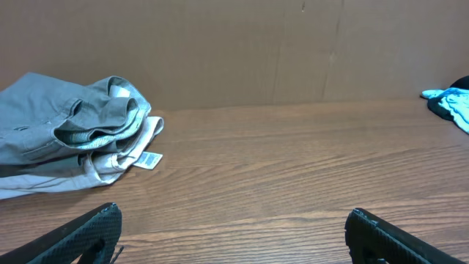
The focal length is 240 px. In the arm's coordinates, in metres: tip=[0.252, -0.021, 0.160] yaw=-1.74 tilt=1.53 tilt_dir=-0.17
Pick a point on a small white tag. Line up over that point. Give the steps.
Small white tag: pixel (149, 160)
Where the gripper would land: below the image
Gap right in the image ≈ -0.143 m
Gap up in the image ≈ 0.268 m
Image right, in the arm's axes = (cos(yaw), sin(yaw)) = (cos(-1.74), sin(-1.74)) = (-0.168, -0.986)
Image up, in the arm's axes = (-sin(yaw), cos(yaw)) = (0.986, -0.168)
Move = gap right × image right + gap up × image up = -0.143 × (-0.168, -0.986) + 0.268 × (0.986, -0.168) = (0.288, 0.096) m
Goal = tip + move = (0.252, -0.021) + (0.288, 0.096) = (0.540, 0.075) m
Distance to move = √(0.288² + 0.096²) = 0.304 m
Lined up to begin with (within 0.02 m)? 0.304 ≥ 0.02, so no
